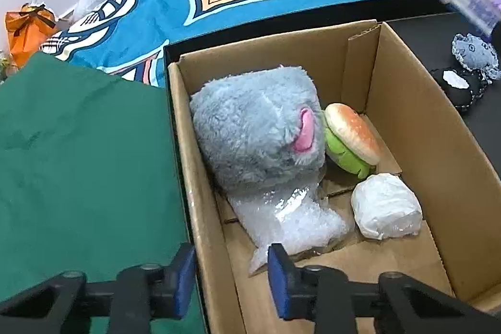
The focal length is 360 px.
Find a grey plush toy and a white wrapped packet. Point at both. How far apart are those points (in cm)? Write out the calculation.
Grey plush toy: at (257, 129), depth: about 18.2 cm
White wrapped packet: at (384, 206), depth: about 20.5 cm
Offset across the image: about 9.1 cm
Depth offset = 20.5 - 18.2 = 2.3 cm
Straight-line distance = sqrt(offset across the image^2 + depth offset^2) = sqrt(9.1^2 + 2.3^2) = 9.4 cm
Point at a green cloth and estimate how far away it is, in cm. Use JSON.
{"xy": [22, 172], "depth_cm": 32.6}
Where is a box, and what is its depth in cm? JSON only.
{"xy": [406, 115], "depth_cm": 22.3}
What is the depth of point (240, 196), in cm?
22.5
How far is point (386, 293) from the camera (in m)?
0.082
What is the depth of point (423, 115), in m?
0.201
